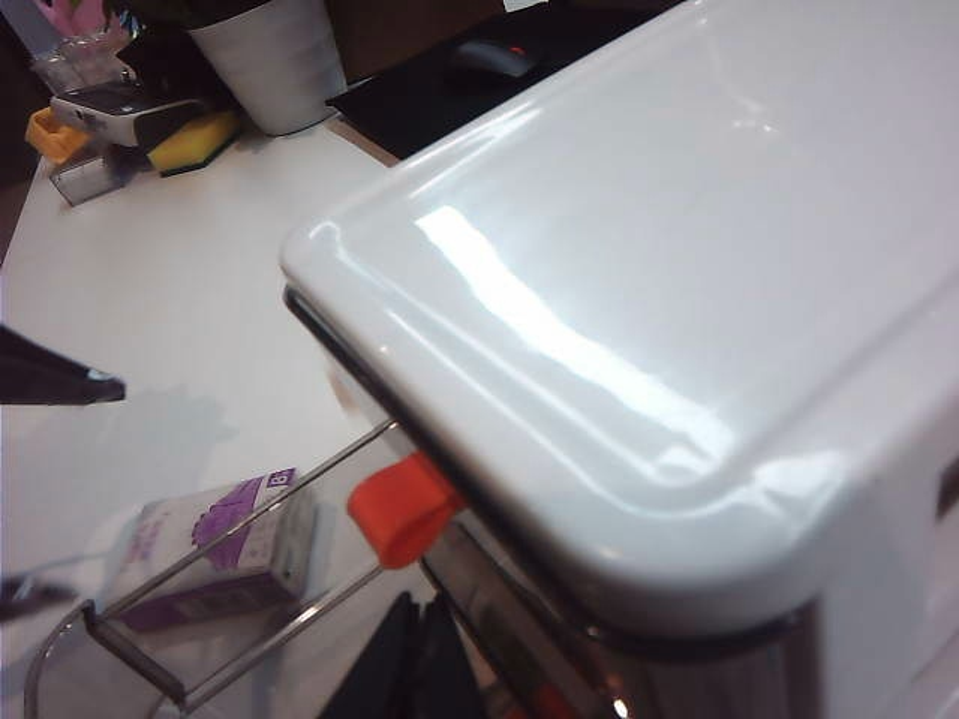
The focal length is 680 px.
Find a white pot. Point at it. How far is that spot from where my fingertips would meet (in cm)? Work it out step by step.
Where the fingertips would meet: pixel (424, 622), depth ≈ 9.6 cm
White pot: pixel (274, 56), depth ≈ 75.0 cm
Ahead = object depth - fingertip depth = 75.0 - 9.6 = 65.4 cm
Right of the fingertips ≈ -22.4 cm
Down from the fingertips ≈ -36.7 cm
Distance = sqrt(ahead^2 + right^2 + down^2) = sqrt(65.4^2 + (-22.4)^2 + (-36.7)^2) = 78.3 cm
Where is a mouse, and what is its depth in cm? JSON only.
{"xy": [477, 60], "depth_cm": 62.1}
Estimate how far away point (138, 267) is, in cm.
62.6
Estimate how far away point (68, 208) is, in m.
0.864
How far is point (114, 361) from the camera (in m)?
0.495
